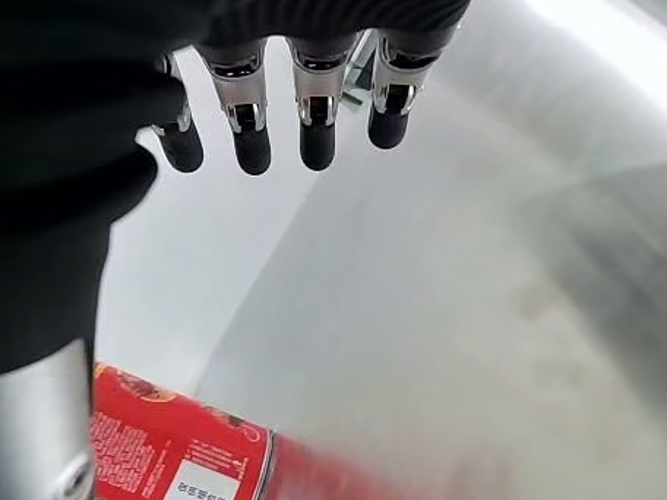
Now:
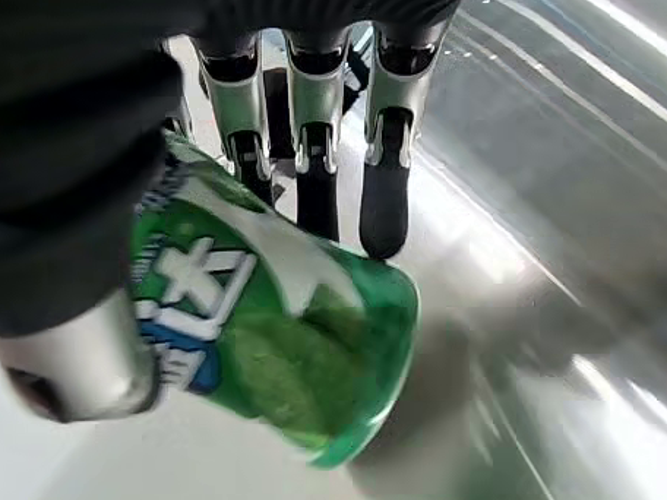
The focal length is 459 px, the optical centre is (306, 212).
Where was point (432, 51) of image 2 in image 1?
on the gripper
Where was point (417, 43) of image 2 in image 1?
on the gripper
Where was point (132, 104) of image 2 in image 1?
on the gripper
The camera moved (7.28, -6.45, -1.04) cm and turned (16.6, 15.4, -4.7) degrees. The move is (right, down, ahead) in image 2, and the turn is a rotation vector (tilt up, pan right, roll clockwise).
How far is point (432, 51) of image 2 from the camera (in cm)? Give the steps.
In image 1: it moves with the camera, so can't triangulate
Estimated depth ~ 12.1 cm
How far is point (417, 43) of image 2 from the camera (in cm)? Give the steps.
In image 1: it moves with the camera, so can't triangulate
Estimated depth ~ 11.2 cm
